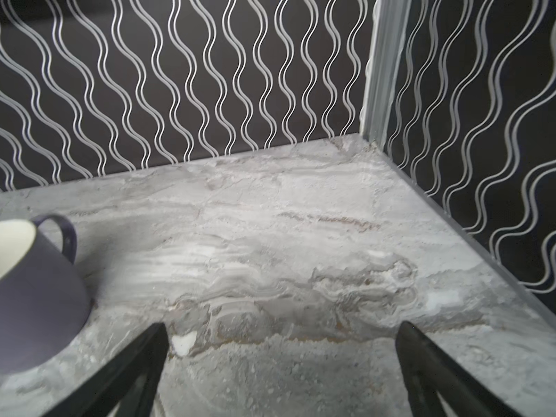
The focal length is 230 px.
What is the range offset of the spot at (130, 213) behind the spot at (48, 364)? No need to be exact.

I'd say 14cm.

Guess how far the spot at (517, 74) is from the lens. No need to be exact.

Around 22cm.

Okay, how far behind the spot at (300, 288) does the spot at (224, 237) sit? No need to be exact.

6cm behind.

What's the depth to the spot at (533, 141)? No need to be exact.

22cm, roughly.

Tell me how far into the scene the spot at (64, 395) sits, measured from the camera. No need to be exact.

18cm or so.

